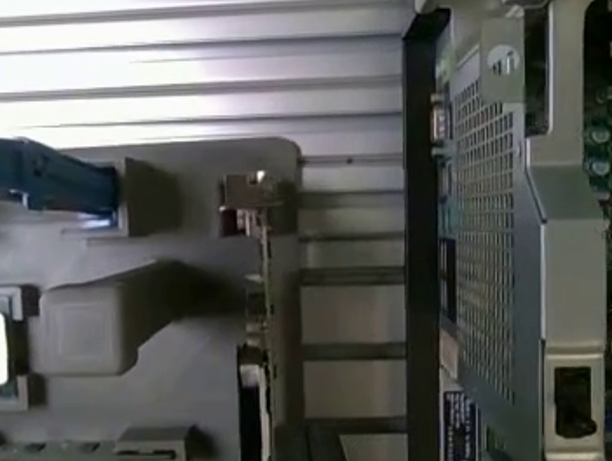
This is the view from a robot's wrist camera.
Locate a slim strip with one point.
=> [255, 360]
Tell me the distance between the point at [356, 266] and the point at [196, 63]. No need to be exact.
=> 14 cm
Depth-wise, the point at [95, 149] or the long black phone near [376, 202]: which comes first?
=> This photo doesn't show any long black phone.
